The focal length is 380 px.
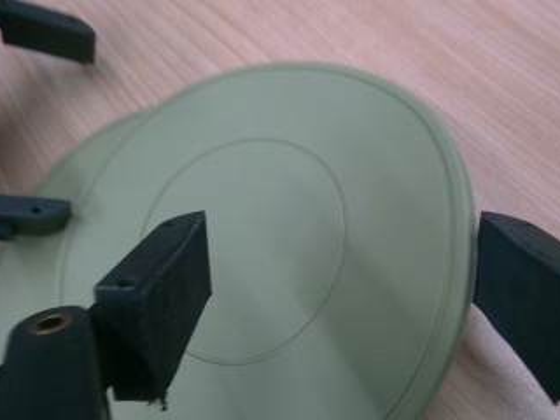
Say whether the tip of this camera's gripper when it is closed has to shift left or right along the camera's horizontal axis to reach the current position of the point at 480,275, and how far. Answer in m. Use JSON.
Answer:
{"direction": "right", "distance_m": 0.032}

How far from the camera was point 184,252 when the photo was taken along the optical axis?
0.263 feet

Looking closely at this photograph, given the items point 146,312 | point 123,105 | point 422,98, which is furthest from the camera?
point 123,105

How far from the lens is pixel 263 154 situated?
0.479 ft

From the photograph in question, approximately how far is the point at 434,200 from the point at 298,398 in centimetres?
7.4

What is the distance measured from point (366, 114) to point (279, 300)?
7.2 centimetres

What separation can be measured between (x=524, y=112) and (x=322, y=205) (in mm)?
89

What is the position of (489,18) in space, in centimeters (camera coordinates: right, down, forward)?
(9.1, -8.4, 15.8)

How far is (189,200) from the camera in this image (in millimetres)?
145

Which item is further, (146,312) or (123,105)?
(123,105)

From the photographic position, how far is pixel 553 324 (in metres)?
0.066

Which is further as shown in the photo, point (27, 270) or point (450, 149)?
point (27, 270)

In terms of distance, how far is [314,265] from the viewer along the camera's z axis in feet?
0.413

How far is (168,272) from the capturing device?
73mm

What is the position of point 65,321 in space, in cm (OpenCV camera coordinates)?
(-3.5, 1.8, 6.5)

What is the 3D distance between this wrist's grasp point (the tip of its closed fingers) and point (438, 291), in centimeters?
3.2

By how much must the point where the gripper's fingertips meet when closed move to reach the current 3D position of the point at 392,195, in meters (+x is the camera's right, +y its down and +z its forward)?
(0.020, -0.011, 0.012)

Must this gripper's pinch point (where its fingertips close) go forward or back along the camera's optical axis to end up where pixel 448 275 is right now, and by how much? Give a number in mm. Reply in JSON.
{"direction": "back", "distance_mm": 18}

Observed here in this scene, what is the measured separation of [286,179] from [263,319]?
50mm

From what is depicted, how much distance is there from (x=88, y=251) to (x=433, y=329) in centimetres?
13.3

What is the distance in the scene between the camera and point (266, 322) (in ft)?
0.410

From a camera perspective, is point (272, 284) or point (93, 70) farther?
point (93, 70)

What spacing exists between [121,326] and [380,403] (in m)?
0.076

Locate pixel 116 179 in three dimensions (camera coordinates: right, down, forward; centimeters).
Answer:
(-6.9, -1.3, 16.7)

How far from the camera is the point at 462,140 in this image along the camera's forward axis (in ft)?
0.473

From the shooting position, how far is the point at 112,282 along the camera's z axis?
6.6cm

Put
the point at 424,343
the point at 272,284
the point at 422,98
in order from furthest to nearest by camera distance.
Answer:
the point at 422,98 > the point at 272,284 > the point at 424,343
